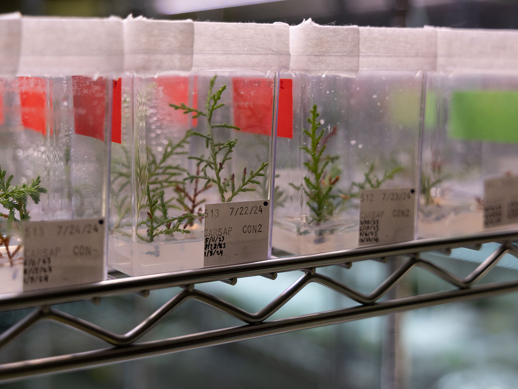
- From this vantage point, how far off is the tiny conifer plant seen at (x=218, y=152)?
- 33 centimeters
